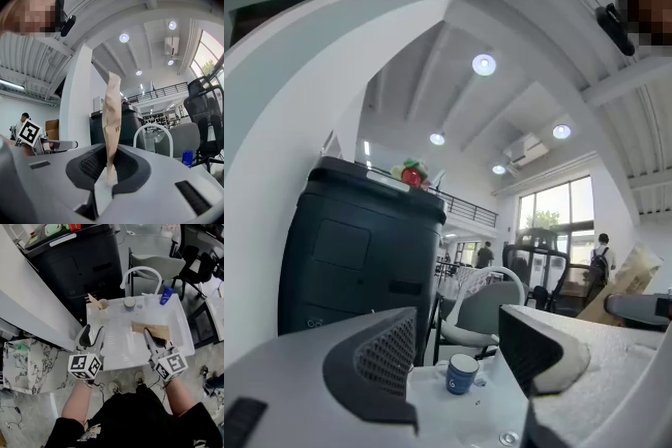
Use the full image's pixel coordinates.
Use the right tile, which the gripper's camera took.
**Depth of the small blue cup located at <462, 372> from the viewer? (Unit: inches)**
11.1 in from the camera.

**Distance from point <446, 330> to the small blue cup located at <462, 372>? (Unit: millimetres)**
Approximately 482 mm.

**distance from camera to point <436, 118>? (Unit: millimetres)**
That's 5098 mm.

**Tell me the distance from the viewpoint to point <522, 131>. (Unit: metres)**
Close to 4.614 m.

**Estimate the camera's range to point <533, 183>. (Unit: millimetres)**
Looks like 5661 mm.

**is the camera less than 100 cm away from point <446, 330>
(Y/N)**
Y.

